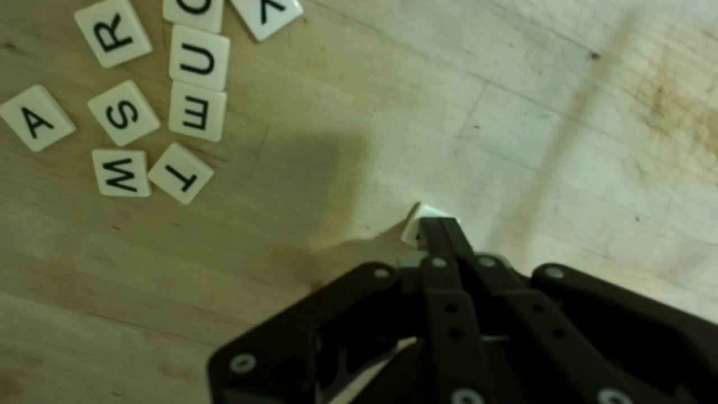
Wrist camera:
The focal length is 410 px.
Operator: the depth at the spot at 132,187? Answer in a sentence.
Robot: The distance from the camera to the spot at 132,187 is 160mm.
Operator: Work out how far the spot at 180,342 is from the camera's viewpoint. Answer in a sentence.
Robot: From where the picture was taken, the spot at 180,342 is about 197mm away.
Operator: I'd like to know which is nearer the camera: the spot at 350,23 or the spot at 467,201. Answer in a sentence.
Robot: In the depth comparison of the spot at 350,23 and the spot at 467,201, the closer one is the spot at 350,23.
